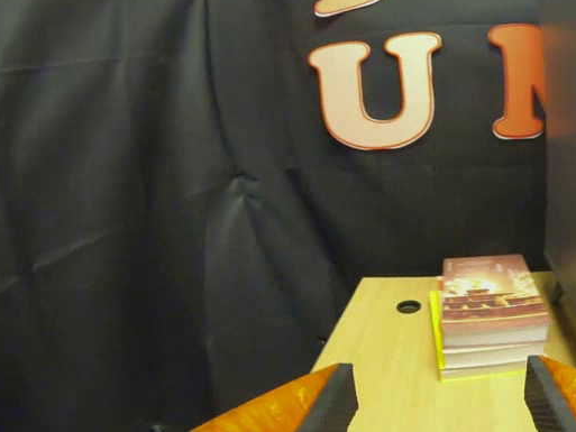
distance from camera to the spot at pixel column 490, row 342? No need to be exact. It's roughly 48 cm from the lens.
How far is the spot at pixel column 428, row 265 from the spot at pixel column 134, row 242? No need to be exact. roughly 77 cm
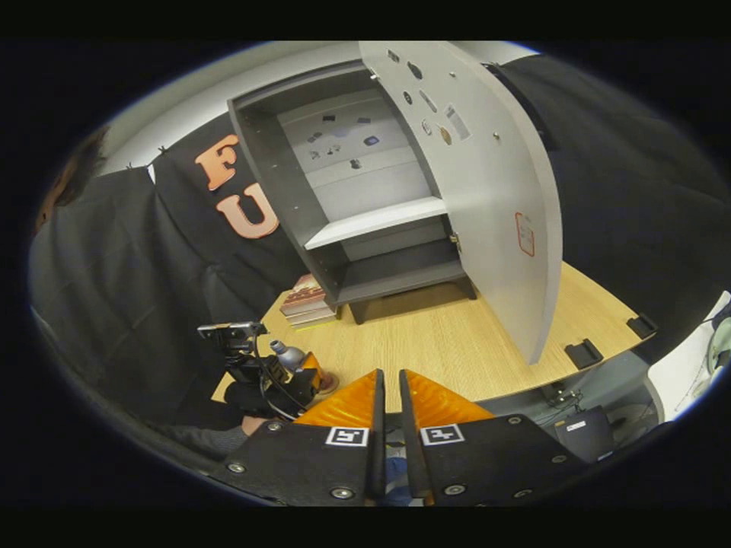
distance from camera to the spot at pixel column 252, row 281? No need to be exact. It's roughly 123 cm from the lens.
How far is the spot at pixel column 352, row 211 from the spot at pixel column 221, row 224? No need to be exact. roughly 71 cm
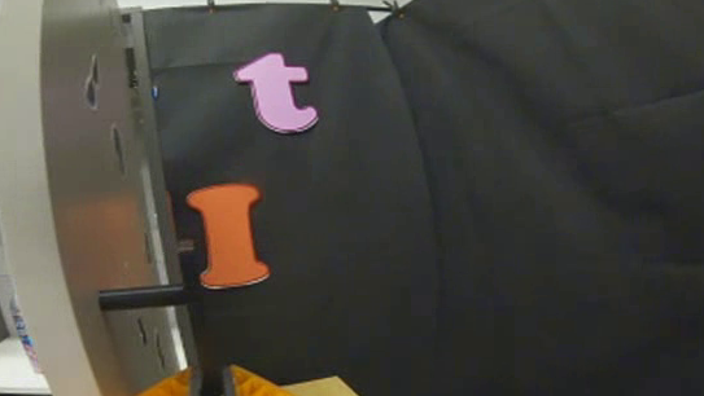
distance from camera to the spot at pixel column 256, row 13? No need to be exact. It's roughly 100 cm from the lens.
How far is the spot at pixel column 125, row 0 from the spot at pixel column 335, row 26? No need to be exact. roughly 66 cm
